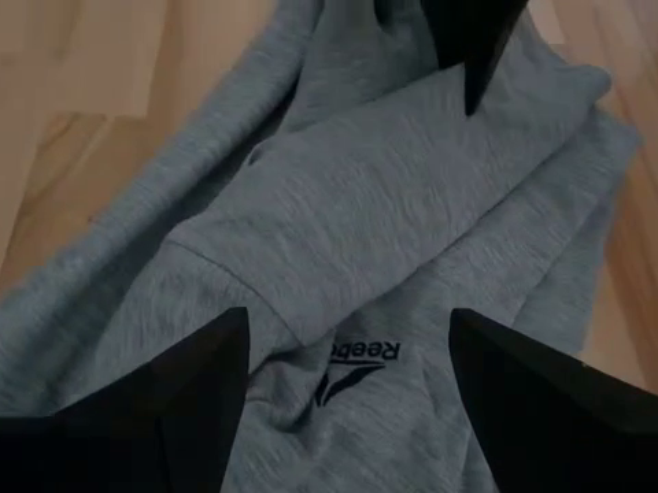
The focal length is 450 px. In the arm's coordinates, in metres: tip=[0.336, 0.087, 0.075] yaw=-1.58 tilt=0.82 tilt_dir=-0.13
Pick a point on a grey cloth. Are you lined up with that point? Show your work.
Grey cloth: pixel (342, 210)
Going straight down, the gripper lands at: (315, 372)
Error right in the image ≈ 0.007 m
Error up in the image ≈ 0.058 m
Image right, in the arm's axes = (cos(yaw), sin(yaw)) = (cos(-1.58), sin(-1.58)) = (-0.009, -1.000)
Image up, in the arm's axes = (-sin(yaw), cos(yaw)) = (1.000, -0.009)
Move = error right × image right + error up × image up = 0.007 × (-0.009, -1.000) + 0.058 × (1.000, -0.009) = (0.058, -0.008) m
Target = tip + move = (0.336, 0.087) + (0.058, -0.008) = (0.394, 0.079) m
Length of the move = √(0.058² + (-0.008)²) = 0.059 m
Lined up (within 0.02 m)? 0.059 ≥ 0.02, so no
